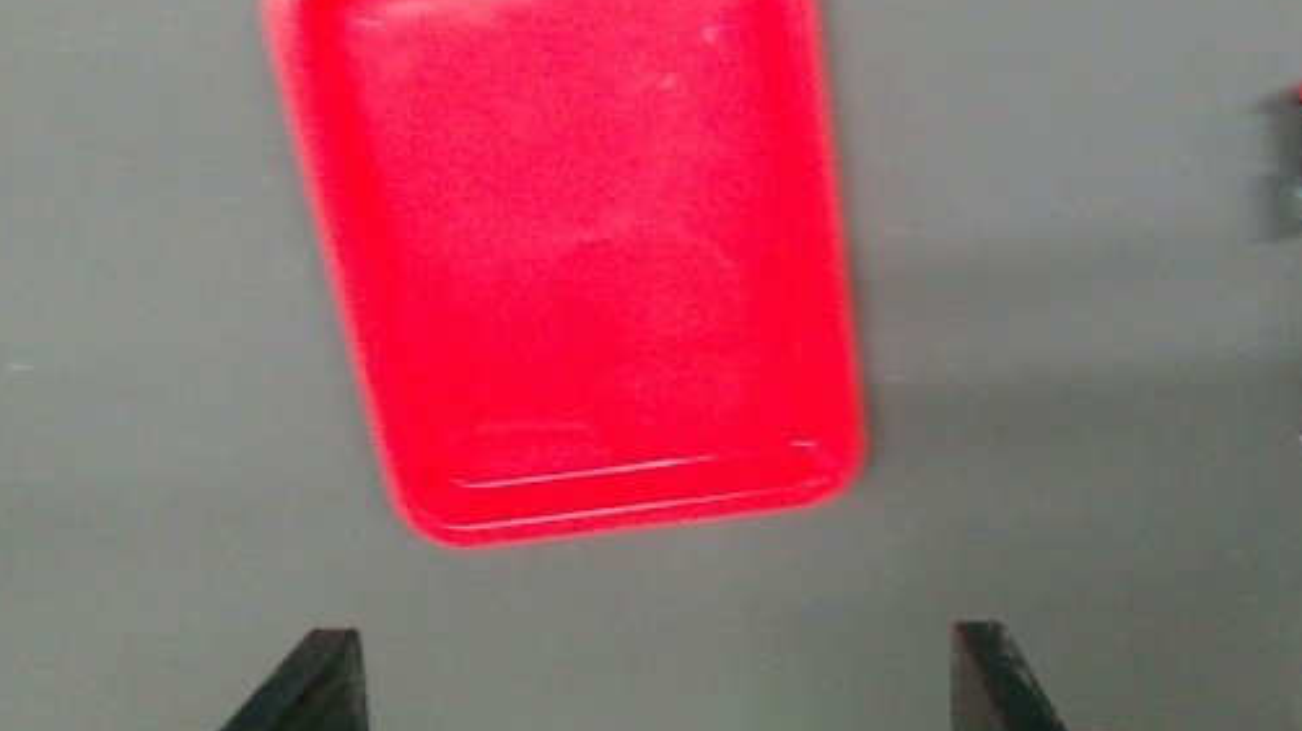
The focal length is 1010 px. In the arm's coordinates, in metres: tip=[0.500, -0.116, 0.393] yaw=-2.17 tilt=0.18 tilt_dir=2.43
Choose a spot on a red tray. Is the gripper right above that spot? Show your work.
Red tray: pixel (558, 112)
Where the gripper would land: (721, 235)
Error right in the picture ≈ -0.085 m
Error up in the picture ≈ 0.067 m
Picture right, in the arm's axes = (cos(yaw), sin(yaw)) = (cos(-2.17), sin(-2.17)) = (-0.564, -0.826)
Picture up, in the arm's axes = (-sin(yaw), cos(yaw)) = (0.826, -0.564)
Move = error right * picture right + error up * picture up = -0.085 * (-0.564, -0.826) + 0.067 * (0.826, -0.564) = (0.103, 0.032) m
Goal = tip + move = (0.500, -0.116) + (0.103, 0.032) = (0.603, -0.084) m
Distance to move = sqrt(0.103^2 + 0.032^2) = 0.108 m
Lined up (within 0.02 m)? 0.108 >= 0.02, so no
